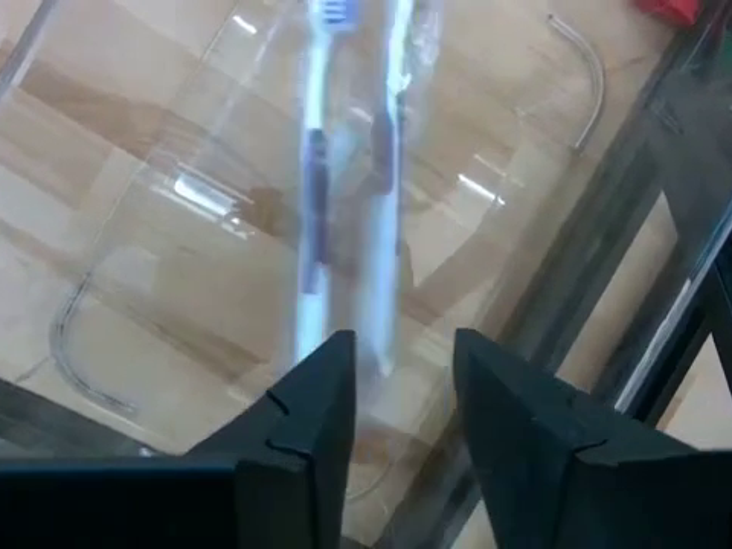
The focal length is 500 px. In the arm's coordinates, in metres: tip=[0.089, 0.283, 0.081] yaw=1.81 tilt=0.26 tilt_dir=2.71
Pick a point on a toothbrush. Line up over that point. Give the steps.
Toothbrush: at (314, 212)
Going straight down, the gripper lands at: (359, 283)
Error right in the image ≈ -0.017 m
Error up in the image ≈ 0.027 m
Image right, in the arm's axes = (cos(yaw), sin(yaw)) = (cos(1.81), sin(1.81)) = (-0.237, 0.972)
Image up, in the arm's axes = (-sin(yaw), cos(yaw)) = (-0.972, -0.237)
Move = error right × image right + error up × image up = -0.017 × (-0.237, 0.972) + 0.027 × (-0.972, -0.237) = (-0.022, -0.023) m
Goal = tip + move = (0.089, 0.283) + (-0.022, -0.023) = (0.067, 0.260) m
Distance to move = √((-0.022)² + (-0.023)²) = 0.032 m
Lined up to begin with (within 0.02 m)? 0.032 ≥ 0.02, so no
